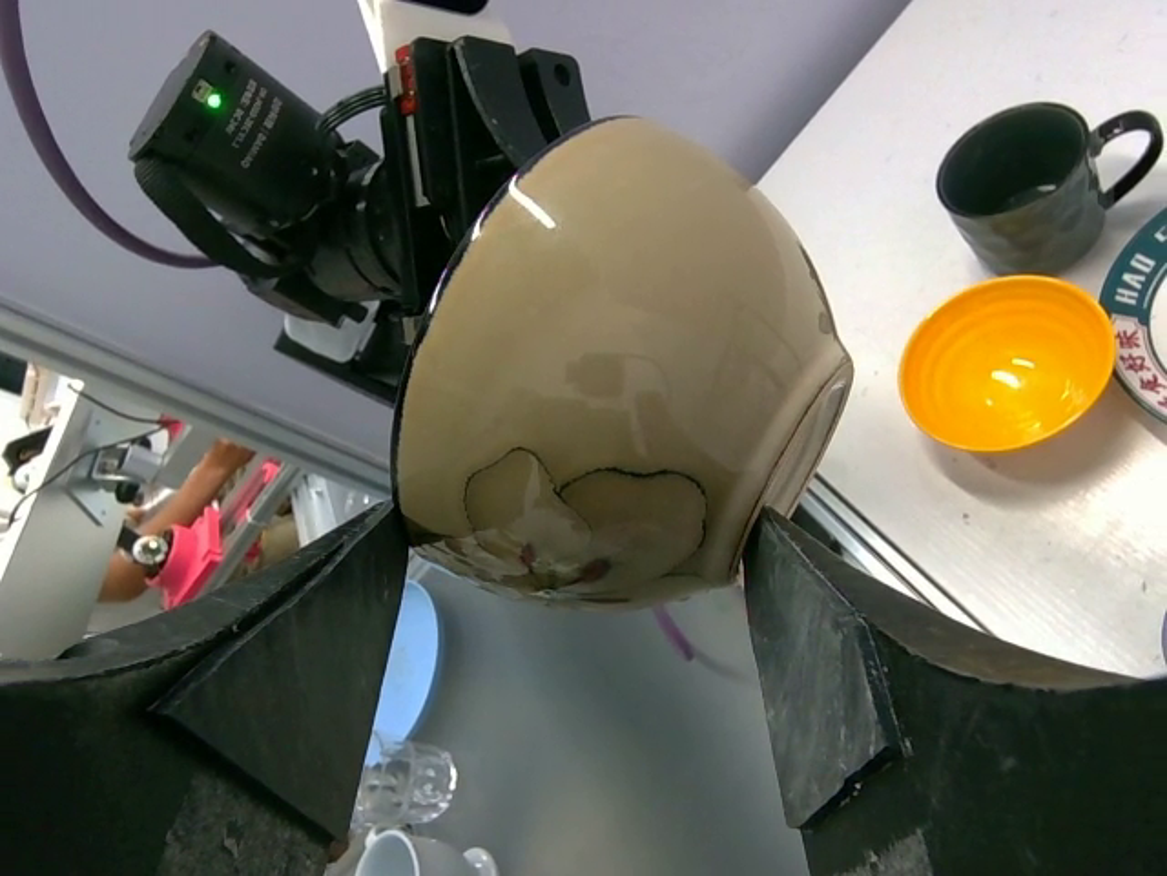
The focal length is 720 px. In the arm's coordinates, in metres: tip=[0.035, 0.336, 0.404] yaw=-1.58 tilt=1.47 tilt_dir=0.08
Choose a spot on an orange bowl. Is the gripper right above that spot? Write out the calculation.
Orange bowl: at (1003, 360)
Spot straight below the gripper: (572, 523)
Gap right in the picture ≈ 0.045 m
Gap up in the picture ≈ 0.240 m
Picture right, in the arm's axes = (cos(yaw), sin(yaw)) = (cos(-1.58), sin(-1.58)) = (-0.009, -1.000)
Picture up, in the arm's axes = (-sin(yaw), cos(yaw)) = (1.000, -0.009)
Move = gap right × picture right + gap up × picture up = 0.045 × (-0.009, -1.000) + 0.240 × (1.000, -0.009) = (0.240, -0.047) m
Goal = tip + move = (0.035, 0.336) + (0.240, -0.047) = (0.275, 0.289) m
Length of the move = √(0.240² + (-0.047)²) = 0.245 m
Lined up (within 0.02 m)? 0.245 ≥ 0.02, so no
